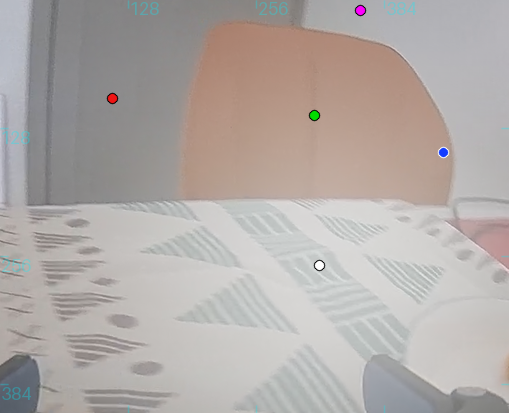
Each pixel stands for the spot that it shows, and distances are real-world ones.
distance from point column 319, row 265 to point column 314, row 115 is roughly 44.3 cm
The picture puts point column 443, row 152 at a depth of 84.2 cm.
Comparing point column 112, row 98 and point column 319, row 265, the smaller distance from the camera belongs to point column 319, row 265.
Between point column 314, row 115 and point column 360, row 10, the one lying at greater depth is point column 360, row 10.
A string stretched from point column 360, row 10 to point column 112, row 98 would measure 79.7 cm.
